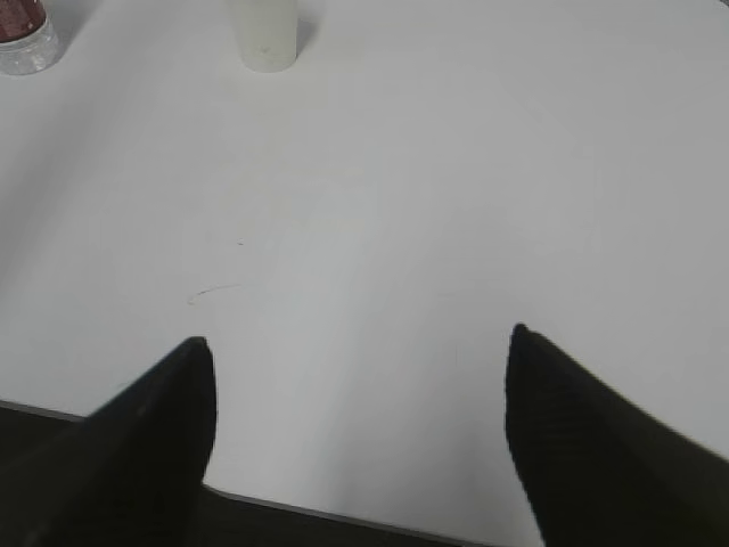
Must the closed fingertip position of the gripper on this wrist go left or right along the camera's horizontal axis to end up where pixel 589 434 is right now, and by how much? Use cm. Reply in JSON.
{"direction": "right", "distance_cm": 3.5}

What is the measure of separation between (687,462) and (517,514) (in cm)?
26.7

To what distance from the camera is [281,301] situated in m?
0.38

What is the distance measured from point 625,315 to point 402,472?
19.0cm

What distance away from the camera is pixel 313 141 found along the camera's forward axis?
47.6 centimetres

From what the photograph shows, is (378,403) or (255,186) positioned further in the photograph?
(255,186)

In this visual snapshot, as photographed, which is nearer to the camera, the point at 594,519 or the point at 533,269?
the point at 594,519

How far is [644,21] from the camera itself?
1.967 ft

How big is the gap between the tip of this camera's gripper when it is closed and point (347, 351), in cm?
24.6

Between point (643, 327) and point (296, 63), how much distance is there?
14.89 inches

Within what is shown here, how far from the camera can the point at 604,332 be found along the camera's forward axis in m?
0.38

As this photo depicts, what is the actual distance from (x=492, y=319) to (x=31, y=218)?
34.4 cm

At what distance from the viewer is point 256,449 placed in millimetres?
326

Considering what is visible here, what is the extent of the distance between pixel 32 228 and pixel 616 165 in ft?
1.51

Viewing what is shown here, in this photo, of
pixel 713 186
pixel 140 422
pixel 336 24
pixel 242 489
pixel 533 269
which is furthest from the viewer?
pixel 336 24

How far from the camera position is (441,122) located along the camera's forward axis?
496 millimetres

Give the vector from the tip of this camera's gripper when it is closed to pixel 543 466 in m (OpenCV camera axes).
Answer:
(0.033, 0.013, -0.019)

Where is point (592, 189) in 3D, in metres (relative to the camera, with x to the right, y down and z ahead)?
(0.183, -0.051, 0.455)

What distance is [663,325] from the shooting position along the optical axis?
38.4cm

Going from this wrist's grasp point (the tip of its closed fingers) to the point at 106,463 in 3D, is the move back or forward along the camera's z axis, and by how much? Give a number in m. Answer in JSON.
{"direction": "back", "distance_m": 0.048}

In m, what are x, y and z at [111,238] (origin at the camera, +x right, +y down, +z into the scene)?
(-0.186, -0.010, 0.409)

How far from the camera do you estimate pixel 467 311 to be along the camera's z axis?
38.4 cm

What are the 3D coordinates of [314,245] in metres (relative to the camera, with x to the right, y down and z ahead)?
(-0.039, -0.005, 0.412)

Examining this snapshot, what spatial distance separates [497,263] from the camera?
1.341 ft

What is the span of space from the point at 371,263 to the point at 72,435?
0.33 meters

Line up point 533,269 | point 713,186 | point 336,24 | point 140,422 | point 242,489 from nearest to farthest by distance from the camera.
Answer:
point 140,422, point 242,489, point 533,269, point 713,186, point 336,24

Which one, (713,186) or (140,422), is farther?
(713,186)
